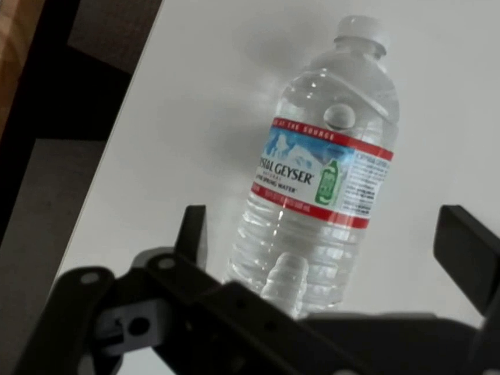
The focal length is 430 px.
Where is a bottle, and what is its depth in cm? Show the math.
Pixel: (325, 161)
Edges: (265, 144), (381, 183)
Apparent size = √((381 − 265)² + (183 − 144)²) = 122 px
Actual size ≈ 6.1 cm
Depth = focal length × actual size / apparent size = 430 × 6.1 / 122 = 21.5 cm
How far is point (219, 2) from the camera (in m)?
0.26
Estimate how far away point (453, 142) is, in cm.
25.1
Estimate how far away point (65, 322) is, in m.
0.09
